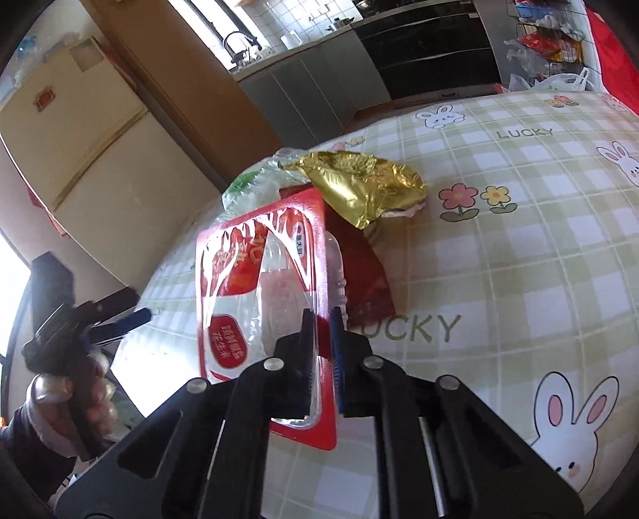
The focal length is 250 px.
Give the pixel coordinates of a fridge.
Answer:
(72, 132)

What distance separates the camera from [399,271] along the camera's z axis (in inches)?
7.90

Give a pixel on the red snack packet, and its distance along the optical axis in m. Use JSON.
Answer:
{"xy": [256, 288], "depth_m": 0.143}

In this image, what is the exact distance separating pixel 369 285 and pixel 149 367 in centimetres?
39.0

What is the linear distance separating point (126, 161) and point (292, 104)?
3.213 feet

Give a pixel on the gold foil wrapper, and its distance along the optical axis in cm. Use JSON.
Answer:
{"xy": [360, 184], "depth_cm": 19.6}

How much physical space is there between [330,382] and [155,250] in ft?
2.519

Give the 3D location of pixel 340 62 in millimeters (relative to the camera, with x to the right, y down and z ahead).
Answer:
(164, -1509, 1482)

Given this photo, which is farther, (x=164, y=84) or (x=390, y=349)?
(x=164, y=84)

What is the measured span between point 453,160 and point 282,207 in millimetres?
231

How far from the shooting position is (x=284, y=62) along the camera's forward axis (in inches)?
44.60

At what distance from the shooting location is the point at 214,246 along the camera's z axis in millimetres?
170

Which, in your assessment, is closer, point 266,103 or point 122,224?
point 122,224

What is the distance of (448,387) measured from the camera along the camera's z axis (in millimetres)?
60

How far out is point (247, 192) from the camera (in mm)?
278

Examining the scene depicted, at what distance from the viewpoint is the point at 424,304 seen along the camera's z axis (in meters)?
0.170

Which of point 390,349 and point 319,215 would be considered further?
point 390,349

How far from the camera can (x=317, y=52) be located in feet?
4.520

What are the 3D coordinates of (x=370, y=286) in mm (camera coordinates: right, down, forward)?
(39, 24, 186)

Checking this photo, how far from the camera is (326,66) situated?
1469 mm
